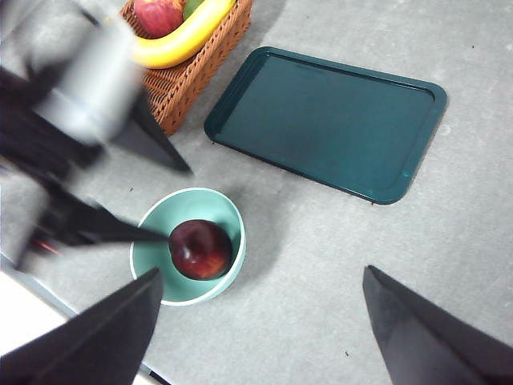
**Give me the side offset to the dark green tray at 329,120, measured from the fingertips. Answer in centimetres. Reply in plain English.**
With respect to the gripper tips, the lateral displacement of the dark green tray at 329,120 is 8.1 centimetres to the right.

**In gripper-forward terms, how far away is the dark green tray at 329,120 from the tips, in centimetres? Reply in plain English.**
Only counting the approach direction, the dark green tray at 329,120 is forward of the fingertip plane by 33.6 centimetres.

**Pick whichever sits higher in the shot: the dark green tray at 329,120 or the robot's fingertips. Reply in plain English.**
In the shot, the dark green tray at 329,120 appears higher than the robot's fingertips.

